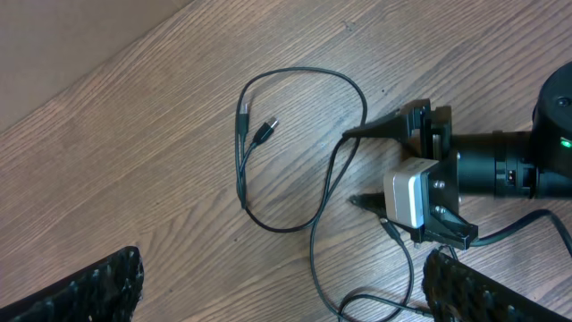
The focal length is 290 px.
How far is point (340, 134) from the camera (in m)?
0.368
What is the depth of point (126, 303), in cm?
8.6
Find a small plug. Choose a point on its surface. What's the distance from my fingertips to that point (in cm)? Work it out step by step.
Where the fingertips would meet: pixel (283, 264), depth: about 9.5 cm
Small plug: pixel (264, 131), depth: about 37.6 cm
Ahead = object depth - fingertip depth = 37.6 - 9.5 = 28.1 cm
Right of the fingertips: about -2.7 cm
Down from the fingertips: about -7.3 cm
Distance = sqrt(ahead^2 + right^2 + down^2) = sqrt(28.1^2 + (-2.7)^2 + (-7.3)^2) = 29.2 cm
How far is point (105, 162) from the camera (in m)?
0.415
